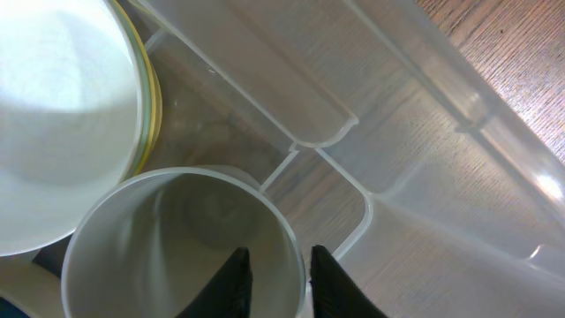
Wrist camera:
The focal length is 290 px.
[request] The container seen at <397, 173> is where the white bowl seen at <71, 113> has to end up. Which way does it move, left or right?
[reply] Right.
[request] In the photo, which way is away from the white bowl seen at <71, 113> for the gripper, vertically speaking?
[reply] Down.
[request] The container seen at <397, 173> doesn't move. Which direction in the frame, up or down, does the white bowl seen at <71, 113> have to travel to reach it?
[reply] Down.
